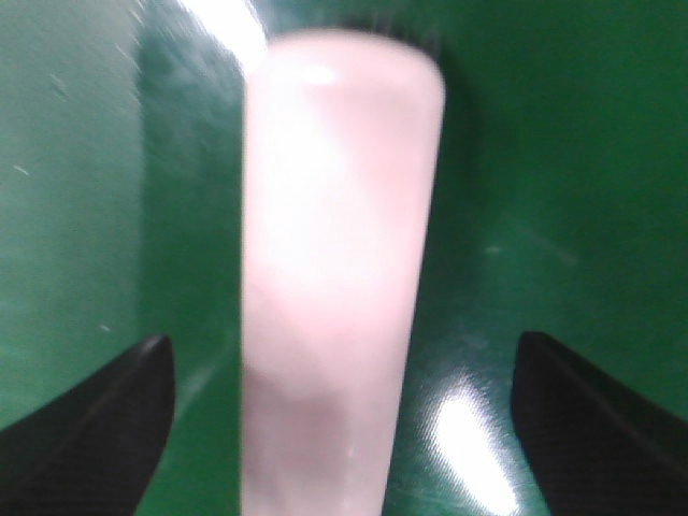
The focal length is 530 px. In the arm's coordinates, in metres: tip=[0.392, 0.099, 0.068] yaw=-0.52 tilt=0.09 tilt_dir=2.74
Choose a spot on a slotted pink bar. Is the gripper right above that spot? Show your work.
Slotted pink bar: pixel (345, 106)
Where the gripper would land: (345, 370)
Error right in the image ≈ -0.002 m
Error up in the image ≈ 0.059 m
Image right, in the arm's axes = (cos(yaw), sin(yaw)) = (cos(-0.52), sin(-0.52)) = (0.868, -0.497)
Image up, in the arm's axes = (-sin(yaw), cos(yaw)) = (0.497, 0.868)
Move = error right * image right + error up * image up = -0.002 * (0.868, -0.497) + 0.059 * (0.497, 0.868) = (0.028, 0.052) m
Goal = tip + move = (0.392, 0.099) + (0.028, 0.052) = (0.420, 0.151) m
Distance to move = sqrt(0.028^2 + 0.052^2) = 0.059 m
Lined up (within 0.02 m)? 0.059 >= 0.02, so no
